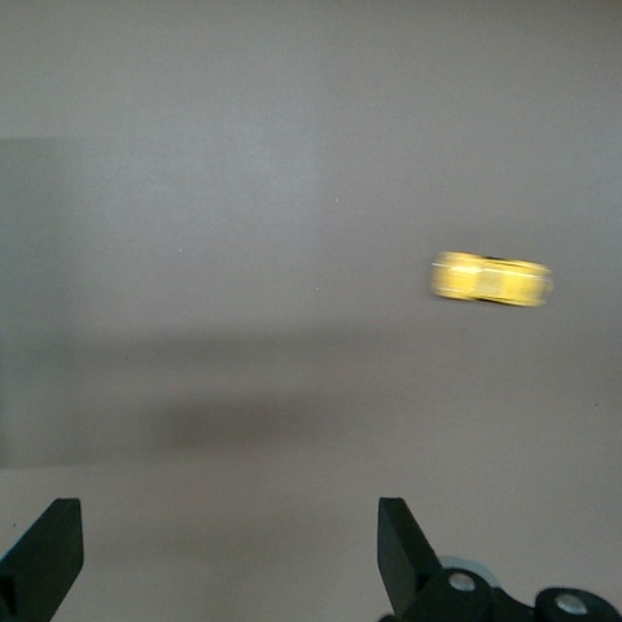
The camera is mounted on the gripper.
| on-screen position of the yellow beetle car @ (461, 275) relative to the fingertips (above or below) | above |
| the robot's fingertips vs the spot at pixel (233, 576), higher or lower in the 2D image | higher |
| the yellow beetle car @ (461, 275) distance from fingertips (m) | 0.43 |
